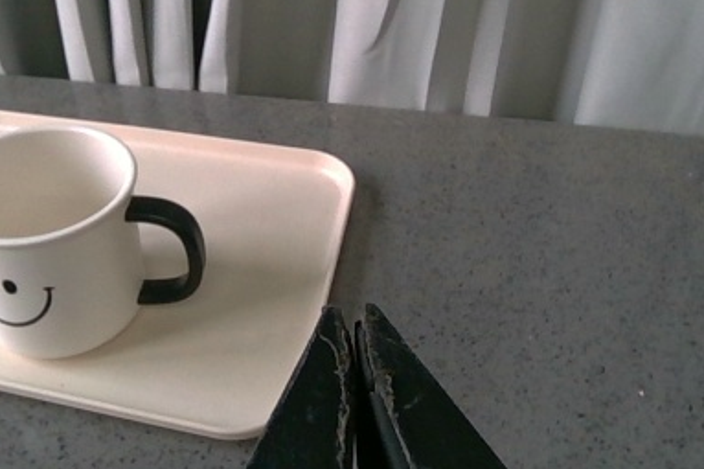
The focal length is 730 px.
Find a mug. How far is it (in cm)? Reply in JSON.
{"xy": [41, 210], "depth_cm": 40.2}
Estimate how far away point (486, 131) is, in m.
0.546
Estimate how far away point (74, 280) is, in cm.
33.1
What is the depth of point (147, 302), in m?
0.385
